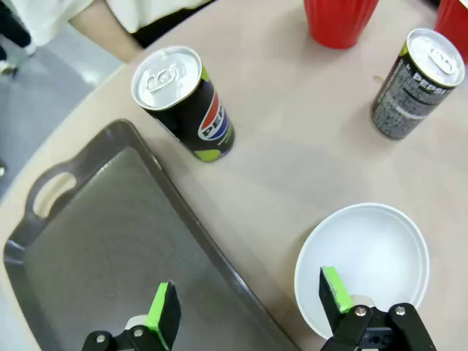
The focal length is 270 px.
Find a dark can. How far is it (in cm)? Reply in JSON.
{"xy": [172, 87], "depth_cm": 15.8}
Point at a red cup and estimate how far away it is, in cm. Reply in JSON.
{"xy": [337, 22], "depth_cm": 22.2}
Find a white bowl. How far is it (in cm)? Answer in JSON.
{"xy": [376, 248], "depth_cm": 22.5}
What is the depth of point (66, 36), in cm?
143.4
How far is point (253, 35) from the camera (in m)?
0.282
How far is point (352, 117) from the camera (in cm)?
25.3
